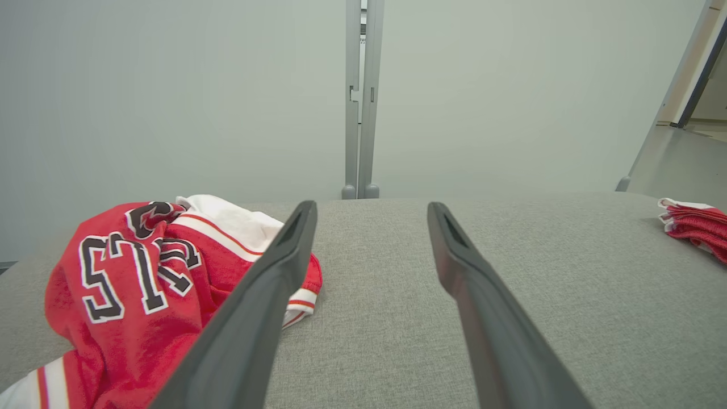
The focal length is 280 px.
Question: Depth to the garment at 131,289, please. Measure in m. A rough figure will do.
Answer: 0.17 metres.

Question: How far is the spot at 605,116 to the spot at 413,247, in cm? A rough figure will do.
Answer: 89 centimetres.

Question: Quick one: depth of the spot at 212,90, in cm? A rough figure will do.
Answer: 61 centimetres.

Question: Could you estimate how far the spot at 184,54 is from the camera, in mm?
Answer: 571 millimetres.

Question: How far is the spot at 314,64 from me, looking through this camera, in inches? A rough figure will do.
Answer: 25 inches.

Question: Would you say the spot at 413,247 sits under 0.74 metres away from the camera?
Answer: Yes.

